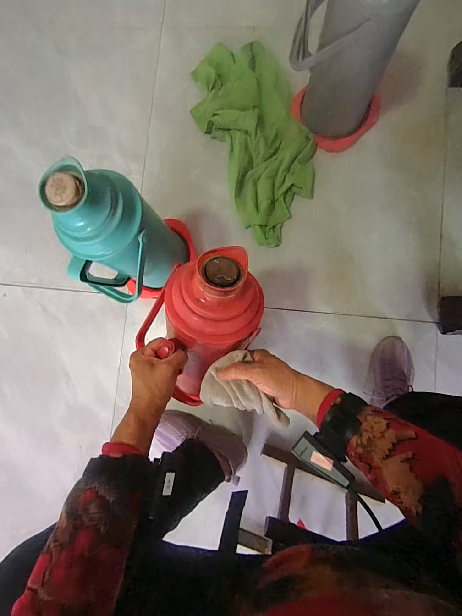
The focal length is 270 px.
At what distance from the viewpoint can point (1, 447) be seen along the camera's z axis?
2.577 ft

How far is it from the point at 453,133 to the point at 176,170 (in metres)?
0.75

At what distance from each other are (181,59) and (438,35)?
0.71 m

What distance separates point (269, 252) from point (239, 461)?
524mm

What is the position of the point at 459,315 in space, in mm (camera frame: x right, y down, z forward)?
(521, 17, 623)

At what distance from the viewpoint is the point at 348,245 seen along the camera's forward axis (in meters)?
0.72

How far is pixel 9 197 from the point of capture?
2.695 feet

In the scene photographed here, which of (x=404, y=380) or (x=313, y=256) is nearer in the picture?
(x=404, y=380)

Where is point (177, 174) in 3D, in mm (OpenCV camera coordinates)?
(-156, -385, 791)

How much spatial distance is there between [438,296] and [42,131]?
1213mm

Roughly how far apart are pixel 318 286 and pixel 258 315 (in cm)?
36.3

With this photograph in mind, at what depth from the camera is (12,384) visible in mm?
779

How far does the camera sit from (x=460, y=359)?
0.68 meters

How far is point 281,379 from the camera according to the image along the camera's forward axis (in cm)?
35.6

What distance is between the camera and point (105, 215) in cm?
41.3

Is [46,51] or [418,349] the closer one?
[418,349]

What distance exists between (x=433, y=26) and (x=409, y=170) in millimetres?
407

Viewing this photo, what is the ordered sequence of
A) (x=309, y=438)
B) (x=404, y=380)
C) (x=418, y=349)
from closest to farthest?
(x=309, y=438) → (x=404, y=380) → (x=418, y=349)

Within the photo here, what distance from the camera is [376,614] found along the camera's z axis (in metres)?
0.19

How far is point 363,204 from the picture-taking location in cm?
72.0

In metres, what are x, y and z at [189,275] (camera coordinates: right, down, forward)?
(-0.057, -0.045, 0.377)

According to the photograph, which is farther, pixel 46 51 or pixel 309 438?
pixel 46 51

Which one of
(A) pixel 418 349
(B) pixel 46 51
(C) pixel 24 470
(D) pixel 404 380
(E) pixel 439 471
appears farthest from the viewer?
(B) pixel 46 51
